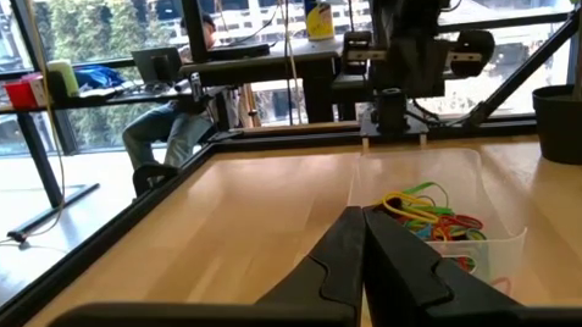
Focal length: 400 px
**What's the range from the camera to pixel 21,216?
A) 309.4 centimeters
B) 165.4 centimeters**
A)

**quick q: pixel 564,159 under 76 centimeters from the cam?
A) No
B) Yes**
B)

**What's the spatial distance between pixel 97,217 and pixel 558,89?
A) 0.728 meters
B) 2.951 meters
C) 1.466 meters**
B)

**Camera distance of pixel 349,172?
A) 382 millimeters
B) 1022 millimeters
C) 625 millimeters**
C)

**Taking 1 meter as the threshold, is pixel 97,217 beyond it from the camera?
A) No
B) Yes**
B)

